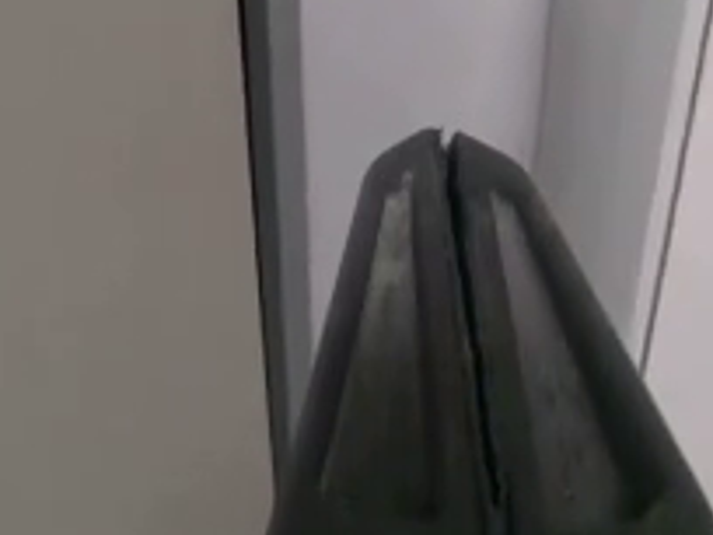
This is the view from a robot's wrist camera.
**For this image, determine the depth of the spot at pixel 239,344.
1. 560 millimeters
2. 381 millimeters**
1.

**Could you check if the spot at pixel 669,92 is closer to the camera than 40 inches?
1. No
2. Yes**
2.

